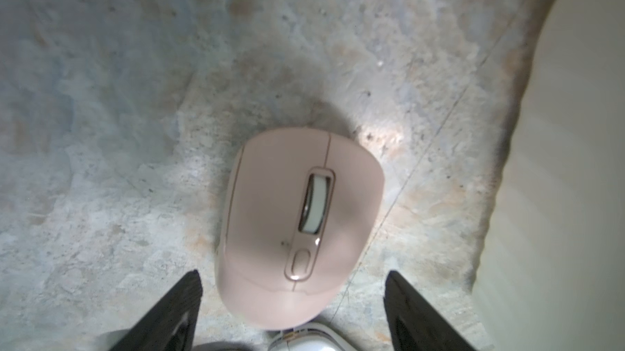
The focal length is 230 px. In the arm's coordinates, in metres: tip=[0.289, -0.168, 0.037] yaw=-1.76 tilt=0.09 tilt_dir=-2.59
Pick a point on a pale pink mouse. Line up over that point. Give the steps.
Pale pink mouse: at (298, 227)
Spot straight below the gripper: (288, 221)
Offset right in the picture ~ 0.003 m
Offset up in the picture ~ 0.026 m, after correcting for the viewing angle (in raw pixels, the point is below the landing spot)
Picture right, in the arm's axes = (cos(yaw), sin(yaw)) = (cos(-1.76), sin(-1.76)) = (-0.188, -0.982)
Picture up, in the arm's axes = (-sin(yaw), cos(yaw)) = (0.982, -0.188)
Move = offset right * picture right + offset up * picture up = 0.003 * (-0.188, -0.982) + 0.026 * (0.982, -0.188) = (0.025, -0.008) m
Goal = tip + move = (0.289, -0.168) + (0.025, -0.008) = (0.314, -0.176) m
Distance to move = sqrt(0.025**2 + (-0.008)**2) = 0.026 m
Lined up to begin with (within 0.02 m)? 0.026 >= 0.02, so no
